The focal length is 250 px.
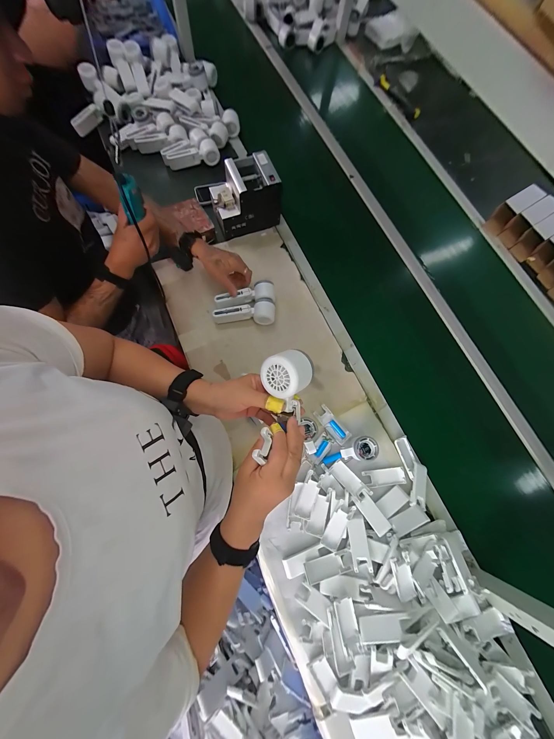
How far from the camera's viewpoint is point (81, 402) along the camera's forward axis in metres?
0.225

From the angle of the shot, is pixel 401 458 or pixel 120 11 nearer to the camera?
pixel 401 458

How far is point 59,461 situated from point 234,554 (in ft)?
0.785

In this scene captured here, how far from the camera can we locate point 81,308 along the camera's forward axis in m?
0.544

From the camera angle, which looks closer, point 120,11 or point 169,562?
point 169,562

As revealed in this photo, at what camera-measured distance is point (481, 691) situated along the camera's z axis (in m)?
0.442

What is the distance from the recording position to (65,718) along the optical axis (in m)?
0.154

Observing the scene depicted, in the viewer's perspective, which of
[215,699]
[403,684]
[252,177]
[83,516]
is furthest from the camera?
[252,177]

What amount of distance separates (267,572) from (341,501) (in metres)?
0.218

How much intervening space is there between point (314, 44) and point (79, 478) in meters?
1.523

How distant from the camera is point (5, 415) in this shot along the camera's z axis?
176mm

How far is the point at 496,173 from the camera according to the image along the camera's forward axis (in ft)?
2.801

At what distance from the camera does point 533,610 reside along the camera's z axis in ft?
1.430

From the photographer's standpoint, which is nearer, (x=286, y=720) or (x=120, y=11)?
(x=286, y=720)

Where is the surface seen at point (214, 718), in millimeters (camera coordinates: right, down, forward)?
(-123, 685, 491)

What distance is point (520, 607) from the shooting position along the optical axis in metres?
0.451

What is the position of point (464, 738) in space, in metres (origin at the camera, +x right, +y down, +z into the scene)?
(0.303, 0.596, 0.404)

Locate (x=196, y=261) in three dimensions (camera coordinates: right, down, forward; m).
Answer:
(-0.228, -0.307, 0.709)

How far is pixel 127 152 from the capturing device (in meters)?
0.791

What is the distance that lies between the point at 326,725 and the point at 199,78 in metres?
1.658

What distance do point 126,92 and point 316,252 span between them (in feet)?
2.794

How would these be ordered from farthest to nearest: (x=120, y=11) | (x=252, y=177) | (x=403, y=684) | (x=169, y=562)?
(x=120, y=11) → (x=252, y=177) → (x=403, y=684) → (x=169, y=562)

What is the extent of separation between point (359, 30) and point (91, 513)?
171.6 centimetres
